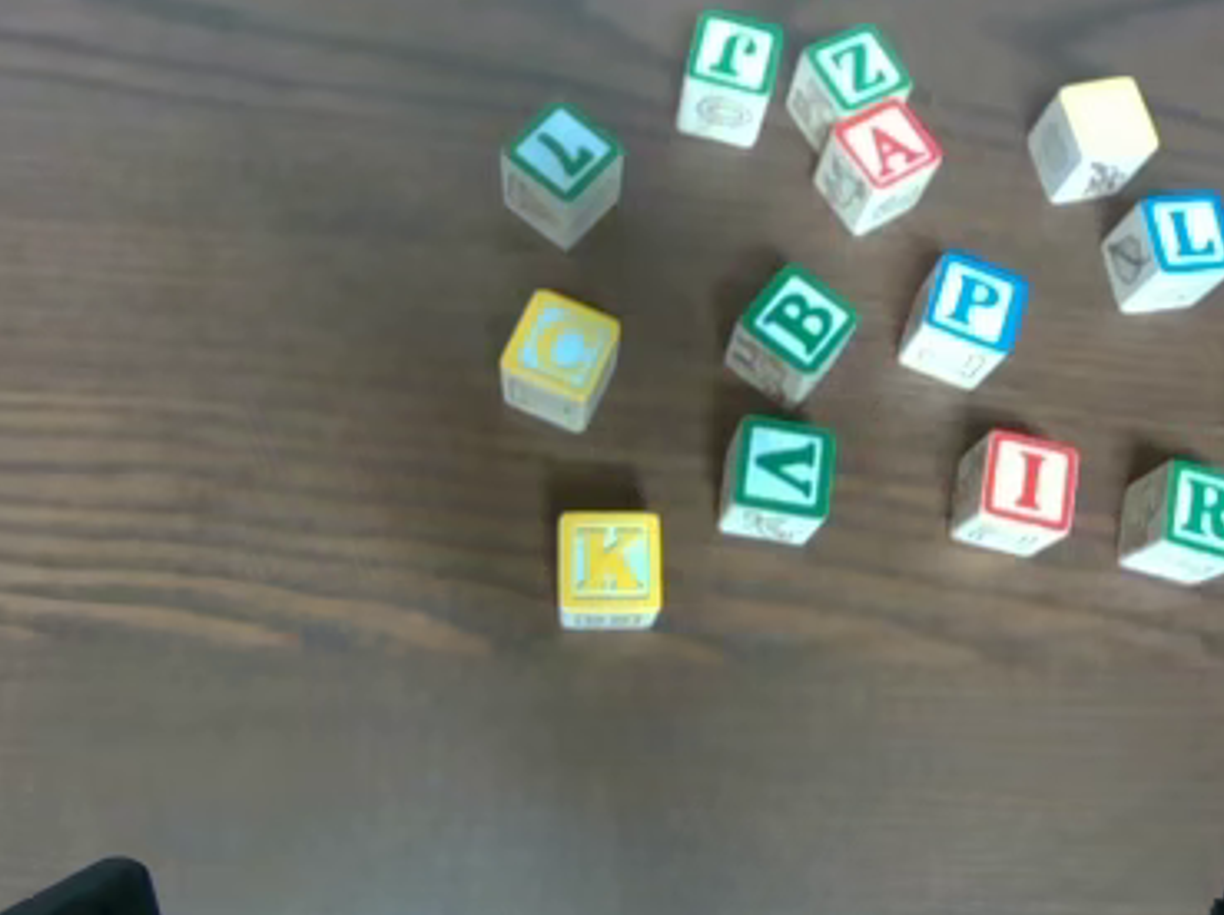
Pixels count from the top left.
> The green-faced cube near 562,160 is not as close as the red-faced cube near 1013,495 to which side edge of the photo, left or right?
right
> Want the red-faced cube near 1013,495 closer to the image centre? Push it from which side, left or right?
right
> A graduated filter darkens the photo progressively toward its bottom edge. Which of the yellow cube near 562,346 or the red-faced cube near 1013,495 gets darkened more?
the red-faced cube
